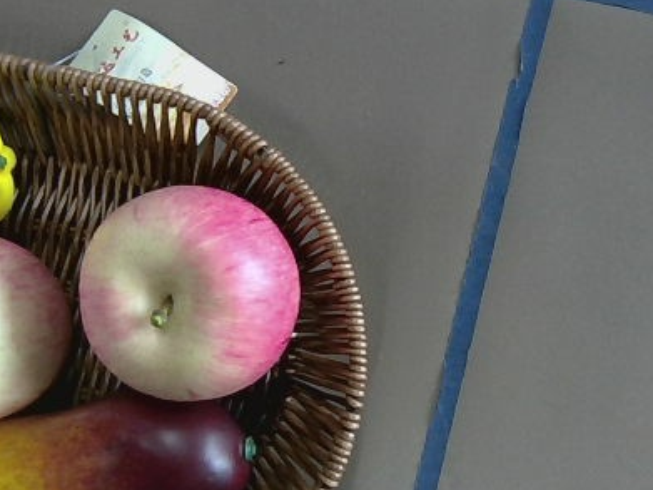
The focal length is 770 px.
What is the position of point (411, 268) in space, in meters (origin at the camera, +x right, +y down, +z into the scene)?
(0.038, 0.011, 0.346)

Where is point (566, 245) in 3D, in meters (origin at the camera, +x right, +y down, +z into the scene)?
(0.107, 0.000, 0.336)

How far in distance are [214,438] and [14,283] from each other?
10.0 centimetres

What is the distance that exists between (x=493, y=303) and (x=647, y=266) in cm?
6.9

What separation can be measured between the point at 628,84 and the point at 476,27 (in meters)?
0.072

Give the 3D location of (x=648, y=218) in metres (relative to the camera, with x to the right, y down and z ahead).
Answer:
(0.141, -0.012, 0.330)

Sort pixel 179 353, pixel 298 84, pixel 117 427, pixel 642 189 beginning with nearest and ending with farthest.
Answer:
pixel 179 353 → pixel 117 427 → pixel 642 189 → pixel 298 84

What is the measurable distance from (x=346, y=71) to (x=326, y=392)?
14.4cm

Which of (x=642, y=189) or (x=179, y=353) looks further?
(x=642, y=189)

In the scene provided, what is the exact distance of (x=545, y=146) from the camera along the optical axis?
33.9 cm

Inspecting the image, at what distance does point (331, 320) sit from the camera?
12.46 inches

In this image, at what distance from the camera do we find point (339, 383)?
313 mm

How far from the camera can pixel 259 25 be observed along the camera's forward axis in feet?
1.187

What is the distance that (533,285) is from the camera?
33.8cm

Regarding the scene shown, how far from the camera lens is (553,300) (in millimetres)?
336

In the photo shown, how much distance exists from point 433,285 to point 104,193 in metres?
0.155

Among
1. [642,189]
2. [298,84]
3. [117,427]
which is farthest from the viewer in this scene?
[298,84]

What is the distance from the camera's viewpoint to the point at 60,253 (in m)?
0.365

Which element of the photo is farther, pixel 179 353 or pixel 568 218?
pixel 568 218

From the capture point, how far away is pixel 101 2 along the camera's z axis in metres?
0.375

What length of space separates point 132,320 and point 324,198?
0.110 m

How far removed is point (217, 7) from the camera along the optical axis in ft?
1.199

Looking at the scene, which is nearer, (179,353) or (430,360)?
(179,353)
